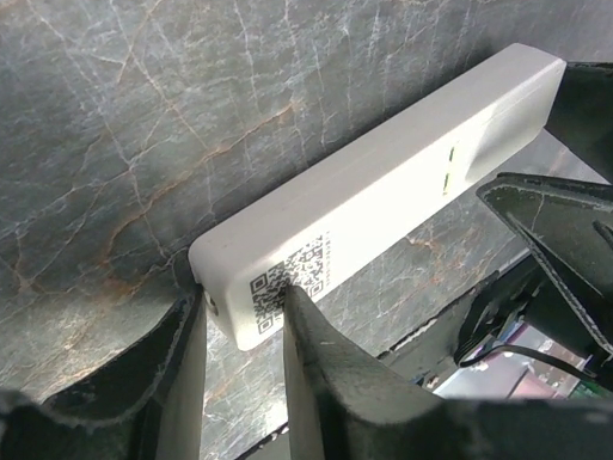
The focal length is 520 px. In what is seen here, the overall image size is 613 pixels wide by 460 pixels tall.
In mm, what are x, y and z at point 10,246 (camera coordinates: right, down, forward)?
(-60, 3, 99)

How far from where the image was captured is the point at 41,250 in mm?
105

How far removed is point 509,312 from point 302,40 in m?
0.349

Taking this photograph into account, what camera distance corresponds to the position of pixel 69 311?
0.119 metres

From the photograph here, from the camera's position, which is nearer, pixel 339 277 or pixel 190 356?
pixel 190 356

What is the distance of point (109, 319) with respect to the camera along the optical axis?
0.130 m

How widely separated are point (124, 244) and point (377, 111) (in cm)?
9.0

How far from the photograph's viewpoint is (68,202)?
103 mm

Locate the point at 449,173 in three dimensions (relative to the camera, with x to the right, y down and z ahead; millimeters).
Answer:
(46, -18, 176)

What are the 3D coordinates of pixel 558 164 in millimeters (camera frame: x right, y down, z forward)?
(157, -41, 342)

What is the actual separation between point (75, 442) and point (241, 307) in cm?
9.4

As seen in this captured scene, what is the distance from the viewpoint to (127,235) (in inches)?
4.71

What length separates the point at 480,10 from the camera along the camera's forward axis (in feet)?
0.590

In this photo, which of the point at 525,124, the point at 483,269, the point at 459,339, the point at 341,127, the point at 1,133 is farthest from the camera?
the point at 459,339

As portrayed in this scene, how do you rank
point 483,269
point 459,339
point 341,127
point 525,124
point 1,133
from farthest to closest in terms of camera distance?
point 459,339
point 483,269
point 525,124
point 341,127
point 1,133

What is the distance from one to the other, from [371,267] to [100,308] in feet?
0.418

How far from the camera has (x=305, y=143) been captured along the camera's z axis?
0.150 meters

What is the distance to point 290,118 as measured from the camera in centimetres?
14.0

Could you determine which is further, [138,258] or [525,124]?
[525,124]

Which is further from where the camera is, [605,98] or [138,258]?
[605,98]

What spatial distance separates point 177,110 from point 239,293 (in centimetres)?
4.8

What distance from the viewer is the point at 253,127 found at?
13.1 cm

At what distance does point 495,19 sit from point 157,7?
5.40 inches
